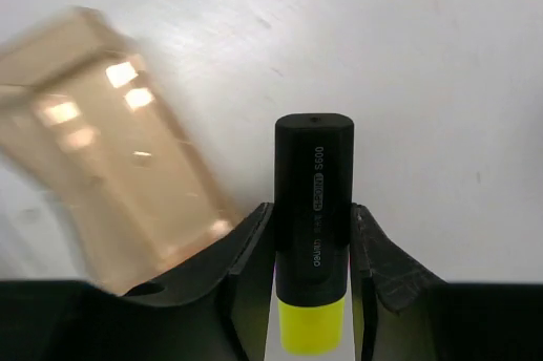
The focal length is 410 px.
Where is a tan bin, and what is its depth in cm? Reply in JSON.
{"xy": [110, 157], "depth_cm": 28.0}
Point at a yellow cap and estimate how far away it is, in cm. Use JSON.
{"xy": [312, 328], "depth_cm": 15.6}
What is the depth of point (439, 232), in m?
0.336
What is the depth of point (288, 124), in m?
0.122
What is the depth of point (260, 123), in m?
0.296
